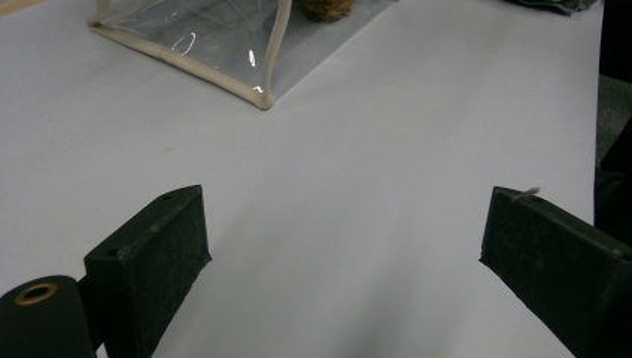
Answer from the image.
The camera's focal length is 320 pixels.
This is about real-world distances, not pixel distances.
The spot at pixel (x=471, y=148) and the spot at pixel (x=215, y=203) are 180 millimeters apart.
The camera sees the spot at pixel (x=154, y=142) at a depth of 216 millimeters.
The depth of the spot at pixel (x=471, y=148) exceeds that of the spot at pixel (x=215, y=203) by 41 millimeters.
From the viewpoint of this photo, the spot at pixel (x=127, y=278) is 63 millimeters away.
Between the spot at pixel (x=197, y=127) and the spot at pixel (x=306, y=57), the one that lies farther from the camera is the spot at pixel (x=306, y=57).
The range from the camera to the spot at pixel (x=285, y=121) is 237 millimeters.
